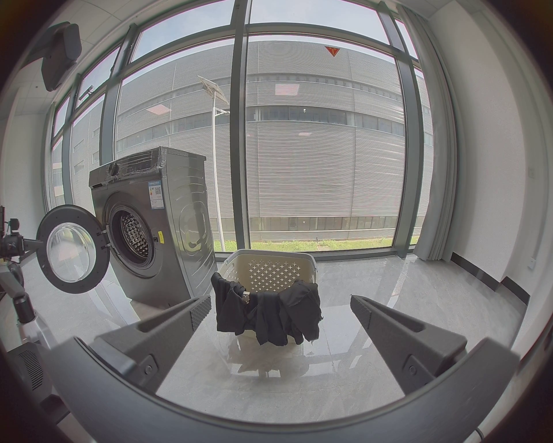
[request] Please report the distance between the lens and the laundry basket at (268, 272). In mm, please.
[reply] 724 mm
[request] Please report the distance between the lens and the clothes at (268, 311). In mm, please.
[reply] 450 mm
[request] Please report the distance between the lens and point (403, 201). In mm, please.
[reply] 1136 mm
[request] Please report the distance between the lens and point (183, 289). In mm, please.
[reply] 605 mm
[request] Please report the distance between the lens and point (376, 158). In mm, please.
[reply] 1061 mm
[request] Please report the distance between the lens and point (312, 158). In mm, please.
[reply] 1065 mm
